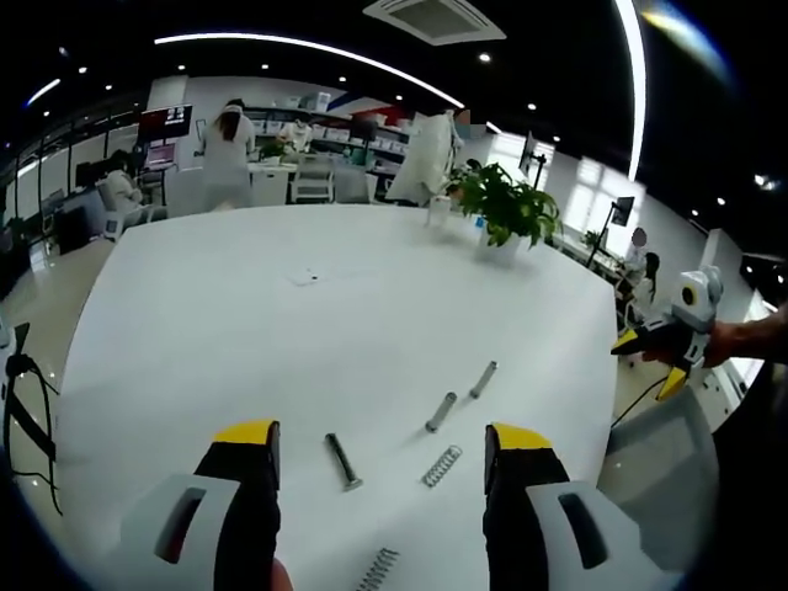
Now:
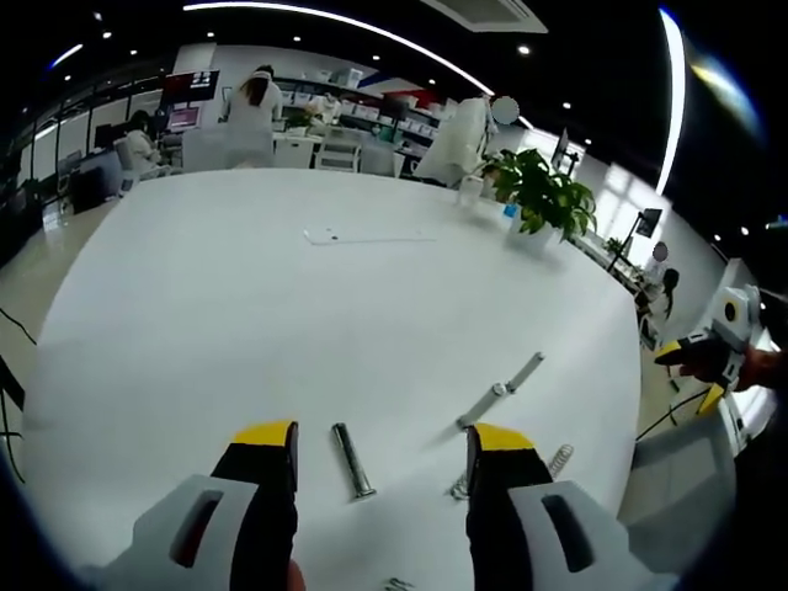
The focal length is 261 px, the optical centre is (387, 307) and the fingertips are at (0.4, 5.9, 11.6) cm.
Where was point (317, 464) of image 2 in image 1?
[315, 465]
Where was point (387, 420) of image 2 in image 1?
[369, 427]
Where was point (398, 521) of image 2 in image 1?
[383, 503]
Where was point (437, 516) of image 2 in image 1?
[415, 498]
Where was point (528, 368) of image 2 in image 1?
[487, 375]
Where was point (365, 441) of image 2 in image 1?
[352, 444]
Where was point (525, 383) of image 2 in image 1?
[486, 389]
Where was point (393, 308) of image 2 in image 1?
[370, 336]
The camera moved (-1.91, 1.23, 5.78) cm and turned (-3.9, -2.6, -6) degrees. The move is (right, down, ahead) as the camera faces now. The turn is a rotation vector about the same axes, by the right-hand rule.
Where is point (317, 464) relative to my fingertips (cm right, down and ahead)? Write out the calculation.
In image 1: (315, 465)
Lens distortion: too large to triangulate
Estimated depth ~ 15.2 cm
Right of the camera ~ -4.9 cm
Down from the camera ~ 10.9 cm
Offset = (right, down, depth) - fingertips = (-4.9, 10.9, 15.2) - (0.4, 5.9, 11.6) = (-5.3, 5.0, 3.6) cm
Between the fingers? no
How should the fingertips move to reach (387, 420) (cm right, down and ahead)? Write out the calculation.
In image 1: (369, 427)
Lens distortion: too large to triangulate
Estimated depth ~ 19.7 cm
Right of the camera ~ 0.0 cm
Down from the camera ~ 9.1 cm
Offset = (right, down, depth) - fingertips = (0.0, 9.1, 19.7) - (0.4, 5.9, 11.6) = (-0.4, 3.2, 8.1) cm
Between the fingers? no
